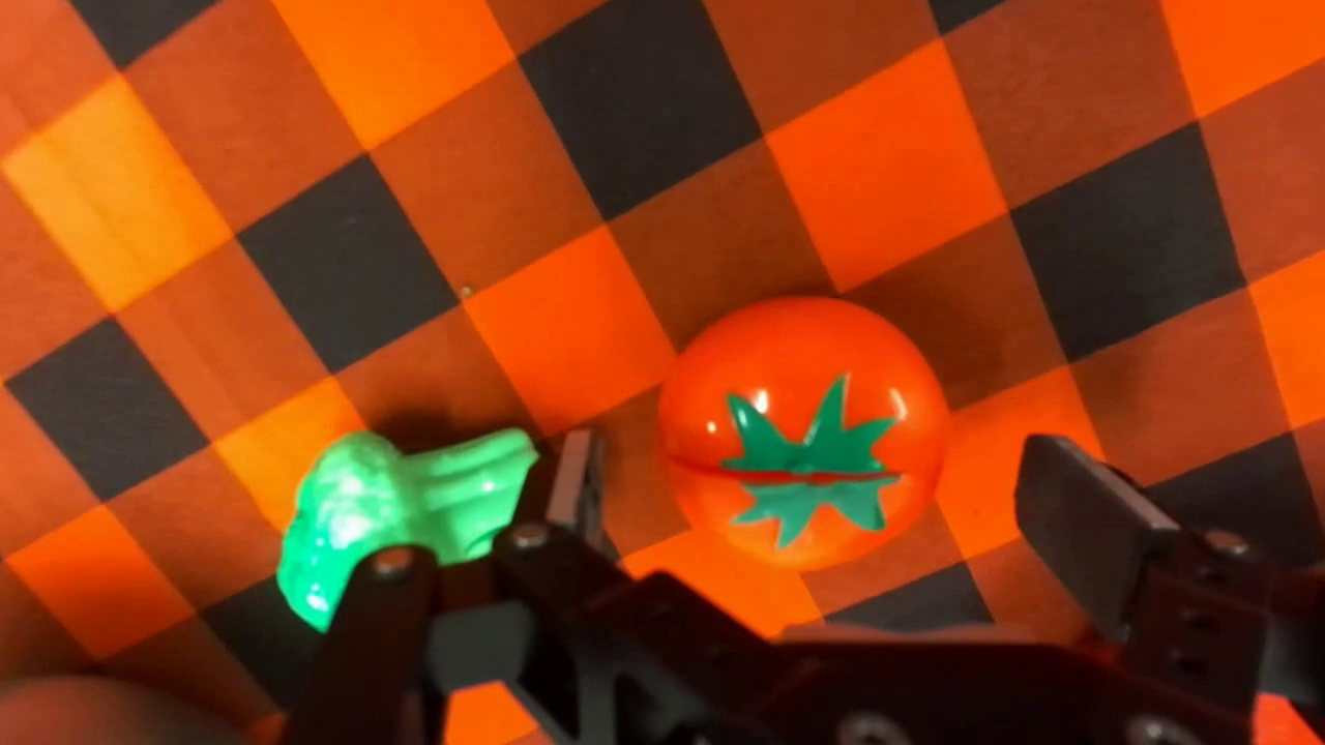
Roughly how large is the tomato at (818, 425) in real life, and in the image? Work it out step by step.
Actual span ≈ 5.6 cm
Endpoints: (668, 476), (939, 386)
Span in the image = √((939 − 668)² + (476 − 386)²) = 286 px
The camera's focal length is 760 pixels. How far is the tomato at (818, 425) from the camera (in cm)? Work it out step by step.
Distance = focal length × actual span ÷ span in the image = 760 × 5.6 ÷ 286 = 14.9 cm
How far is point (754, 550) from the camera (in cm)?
15.4
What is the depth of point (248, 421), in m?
0.199
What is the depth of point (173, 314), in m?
0.190
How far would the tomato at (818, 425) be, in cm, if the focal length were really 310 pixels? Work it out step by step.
Distance = focal length × actual span ÷ span in the image = 310 × 5.6 ÷ 286 = 6.1 cm
